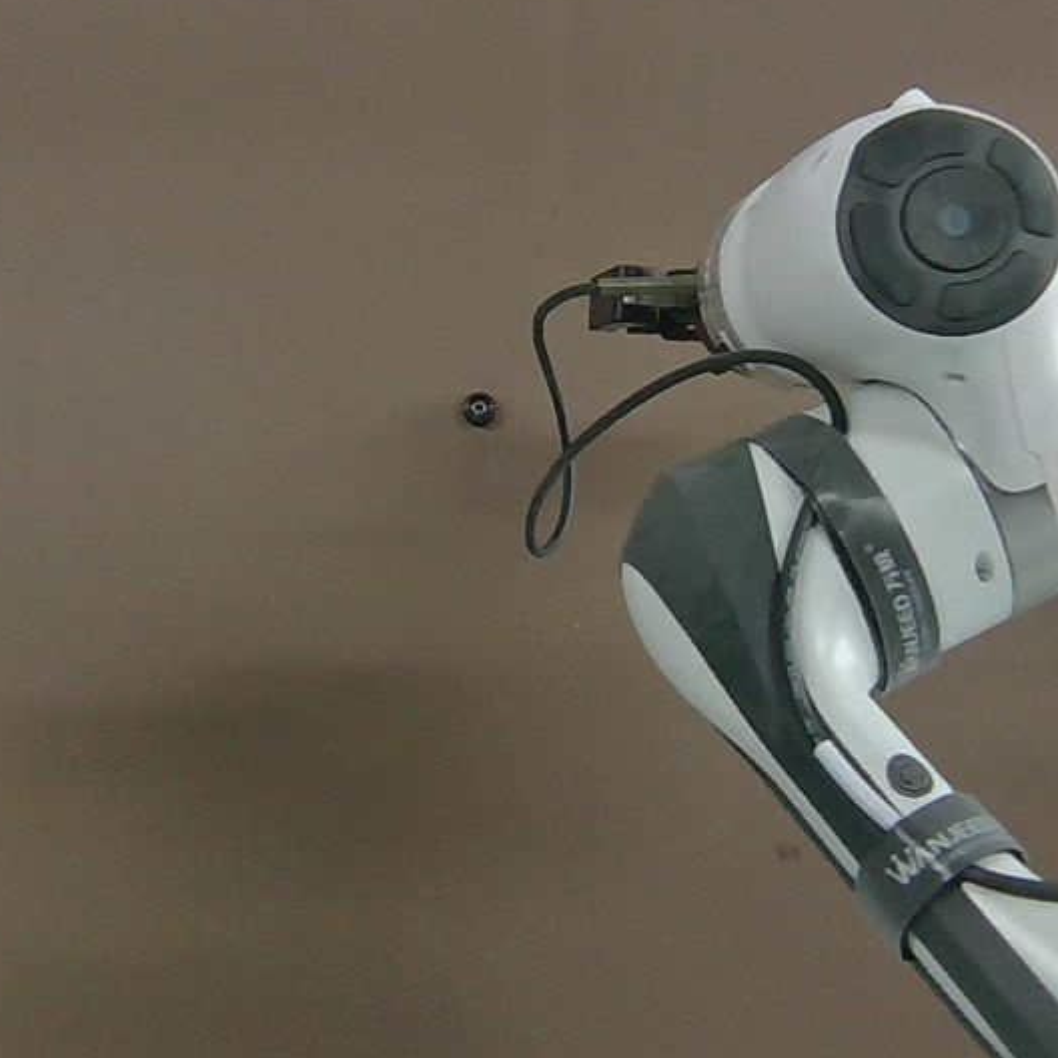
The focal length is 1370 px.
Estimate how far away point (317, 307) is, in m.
0.89
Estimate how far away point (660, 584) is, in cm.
45.2
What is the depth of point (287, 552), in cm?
87.0
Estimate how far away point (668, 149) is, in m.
0.91
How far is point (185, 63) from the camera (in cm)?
91.5
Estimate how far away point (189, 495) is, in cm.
87.8
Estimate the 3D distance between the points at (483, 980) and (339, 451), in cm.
34.0
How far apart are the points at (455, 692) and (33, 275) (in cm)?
38.5
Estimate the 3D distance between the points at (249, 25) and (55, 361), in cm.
26.0
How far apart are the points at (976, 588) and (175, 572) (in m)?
0.56
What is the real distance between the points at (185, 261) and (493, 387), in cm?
21.7
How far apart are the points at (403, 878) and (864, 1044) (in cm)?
29.8
